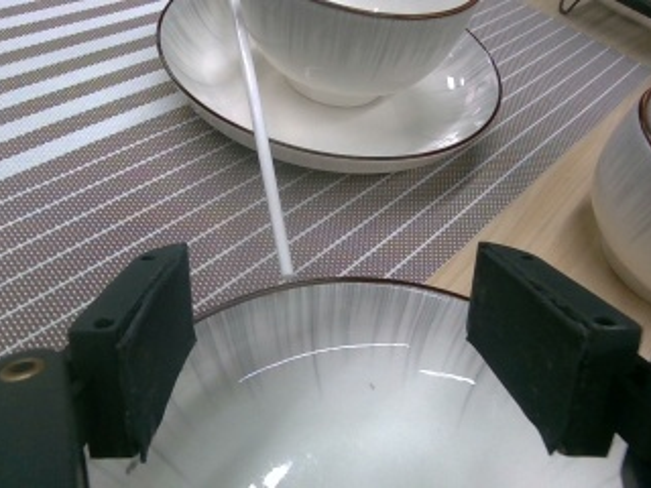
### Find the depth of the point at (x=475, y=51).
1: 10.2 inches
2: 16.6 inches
1: 10.2 inches

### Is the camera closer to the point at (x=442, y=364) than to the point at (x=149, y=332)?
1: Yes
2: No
2: No

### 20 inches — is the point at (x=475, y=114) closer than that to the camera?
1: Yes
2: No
1: Yes

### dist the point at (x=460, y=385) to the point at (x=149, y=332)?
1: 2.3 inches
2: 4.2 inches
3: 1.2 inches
2: 4.2 inches

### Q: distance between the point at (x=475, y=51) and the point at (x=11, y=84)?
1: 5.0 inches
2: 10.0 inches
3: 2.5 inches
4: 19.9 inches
2: 10.0 inches

